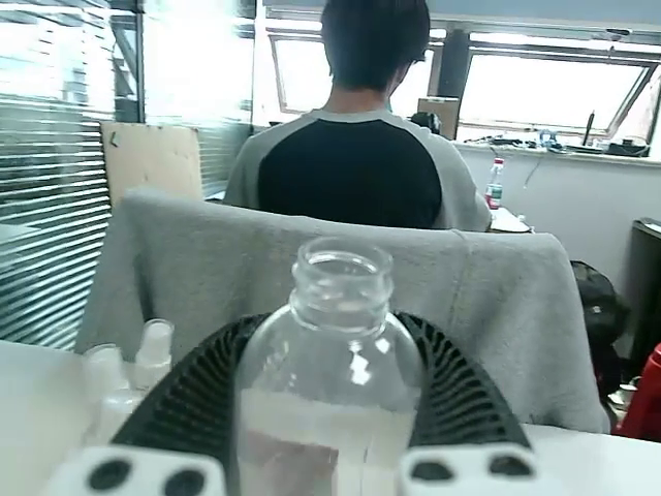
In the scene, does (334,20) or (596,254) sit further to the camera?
(596,254)

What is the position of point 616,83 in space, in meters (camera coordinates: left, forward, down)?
(-1.344, 2.272, -0.803)

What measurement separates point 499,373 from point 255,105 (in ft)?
7.08

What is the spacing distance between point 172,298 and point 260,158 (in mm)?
458

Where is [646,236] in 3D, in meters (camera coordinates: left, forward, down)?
(-1.483, 2.264, -0.059)

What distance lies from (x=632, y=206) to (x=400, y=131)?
6.172 feet

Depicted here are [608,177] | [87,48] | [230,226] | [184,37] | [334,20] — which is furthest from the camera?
[608,177]

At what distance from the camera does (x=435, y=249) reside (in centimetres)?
43.6

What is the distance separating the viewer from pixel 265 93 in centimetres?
249.6

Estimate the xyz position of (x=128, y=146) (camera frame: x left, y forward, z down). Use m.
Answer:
(0.567, 1.254, -0.273)

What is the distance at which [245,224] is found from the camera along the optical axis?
0.45 m

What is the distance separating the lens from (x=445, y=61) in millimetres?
2302

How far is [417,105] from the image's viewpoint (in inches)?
87.14

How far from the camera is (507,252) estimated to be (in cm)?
44.7

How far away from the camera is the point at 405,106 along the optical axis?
94.04 inches

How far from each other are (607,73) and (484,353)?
233.6cm

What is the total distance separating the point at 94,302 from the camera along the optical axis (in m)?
0.55

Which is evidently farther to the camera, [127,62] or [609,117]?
[609,117]

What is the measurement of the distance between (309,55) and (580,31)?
1.31 m

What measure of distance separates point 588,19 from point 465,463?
2505 mm

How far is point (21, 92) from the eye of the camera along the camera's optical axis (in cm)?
98.1

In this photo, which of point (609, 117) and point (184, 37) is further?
point (609, 117)

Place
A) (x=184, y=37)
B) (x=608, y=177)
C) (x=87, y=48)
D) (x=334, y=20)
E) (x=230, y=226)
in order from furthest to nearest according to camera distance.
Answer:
(x=608, y=177), (x=184, y=37), (x=87, y=48), (x=334, y=20), (x=230, y=226)
